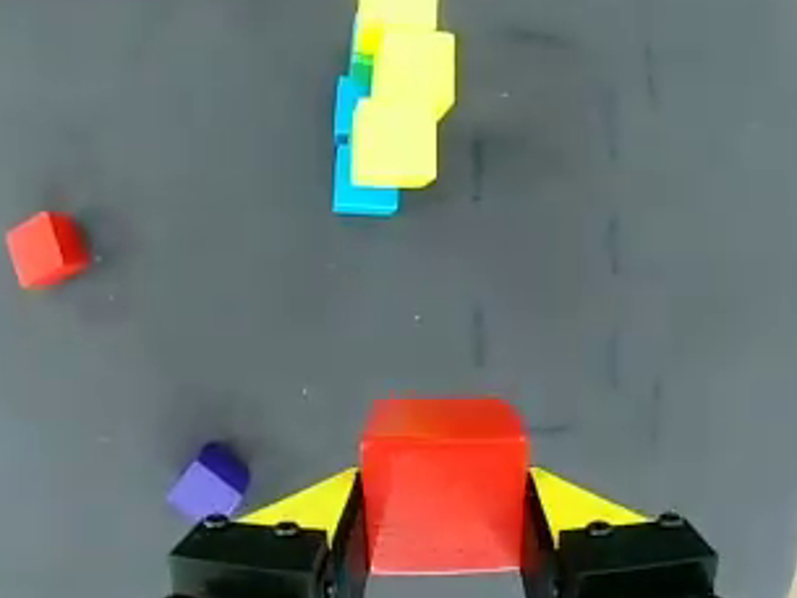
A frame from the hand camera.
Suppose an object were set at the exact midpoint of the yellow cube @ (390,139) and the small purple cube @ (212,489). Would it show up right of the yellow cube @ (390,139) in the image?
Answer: no
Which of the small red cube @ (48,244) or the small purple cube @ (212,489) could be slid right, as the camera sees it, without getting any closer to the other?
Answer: the small purple cube
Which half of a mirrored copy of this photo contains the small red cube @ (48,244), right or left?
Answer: right
